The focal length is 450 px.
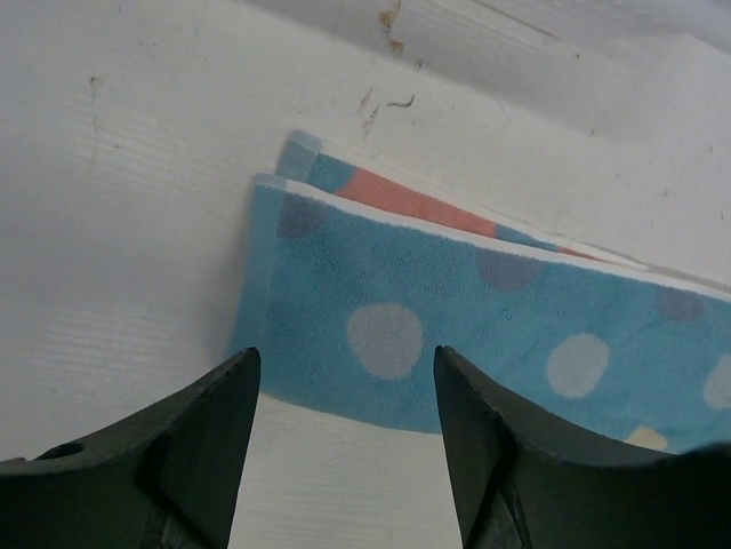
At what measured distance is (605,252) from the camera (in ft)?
0.952

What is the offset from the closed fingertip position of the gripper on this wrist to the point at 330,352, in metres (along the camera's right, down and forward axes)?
(-0.015, 0.016, 0.092)

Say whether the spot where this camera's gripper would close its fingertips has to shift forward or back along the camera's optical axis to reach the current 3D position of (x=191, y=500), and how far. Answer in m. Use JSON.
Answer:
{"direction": "back", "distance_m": 0.061}

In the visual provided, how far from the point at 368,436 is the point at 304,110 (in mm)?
180

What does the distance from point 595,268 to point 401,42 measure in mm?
183

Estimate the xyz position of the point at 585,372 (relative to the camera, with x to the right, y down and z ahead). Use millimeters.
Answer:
(143, 63, 298)

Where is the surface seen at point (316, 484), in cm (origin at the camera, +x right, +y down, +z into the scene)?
(-3.2, 11.6, 25.0)

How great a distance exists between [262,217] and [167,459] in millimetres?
157

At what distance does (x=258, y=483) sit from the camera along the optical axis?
9.43 inches

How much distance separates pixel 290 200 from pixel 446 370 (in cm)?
13.0

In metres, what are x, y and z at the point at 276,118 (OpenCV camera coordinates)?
(-0.047, -0.078, 0.216)

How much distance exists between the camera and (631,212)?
0.957ft

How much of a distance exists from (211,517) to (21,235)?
165 mm

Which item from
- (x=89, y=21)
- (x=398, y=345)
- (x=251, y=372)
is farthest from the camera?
(x=398, y=345)

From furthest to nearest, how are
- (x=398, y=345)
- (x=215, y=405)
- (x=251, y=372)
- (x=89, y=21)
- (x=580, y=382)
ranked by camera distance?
(x=580, y=382), (x=398, y=345), (x=89, y=21), (x=251, y=372), (x=215, y=405)

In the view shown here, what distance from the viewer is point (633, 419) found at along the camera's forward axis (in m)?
0.319

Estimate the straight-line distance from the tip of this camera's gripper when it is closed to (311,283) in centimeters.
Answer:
9.0

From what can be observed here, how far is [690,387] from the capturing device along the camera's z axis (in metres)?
0.333

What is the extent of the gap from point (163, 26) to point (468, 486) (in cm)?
21.8

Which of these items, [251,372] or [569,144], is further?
[569,144]

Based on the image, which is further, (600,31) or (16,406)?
(600,31)

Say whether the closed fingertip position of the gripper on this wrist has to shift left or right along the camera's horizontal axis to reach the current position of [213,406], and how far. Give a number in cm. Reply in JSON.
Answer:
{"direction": "left", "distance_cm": 2.8}

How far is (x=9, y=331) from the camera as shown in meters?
0.194

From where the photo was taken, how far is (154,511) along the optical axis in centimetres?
7.3

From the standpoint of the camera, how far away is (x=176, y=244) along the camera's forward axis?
210mm

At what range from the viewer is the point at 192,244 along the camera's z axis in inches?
8.36

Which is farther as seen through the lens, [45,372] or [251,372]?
[45,372]
